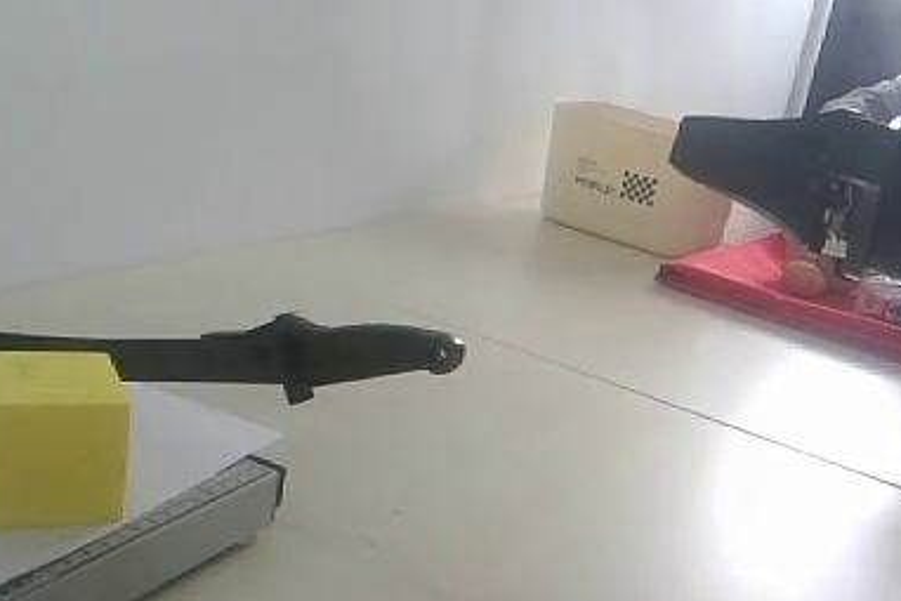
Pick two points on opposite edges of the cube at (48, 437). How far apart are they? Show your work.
Real span: about 8.1 cm
Edge pixels: (48, 352), (48, 529)
Span in the image = 529 - 352 = 177 px
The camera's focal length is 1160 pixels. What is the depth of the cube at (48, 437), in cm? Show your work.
Distance from the camera = focal length * real span / span in the image = 1160 * 8.1 / 177 = 53.1 cm
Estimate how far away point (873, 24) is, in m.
3.396
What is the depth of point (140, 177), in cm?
93.9
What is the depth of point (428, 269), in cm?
113.6
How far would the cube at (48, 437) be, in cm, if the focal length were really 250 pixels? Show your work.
Distance from the camera = focal length * real span / span in the image = 250 * 8.1 / 177 = 11.4 cm
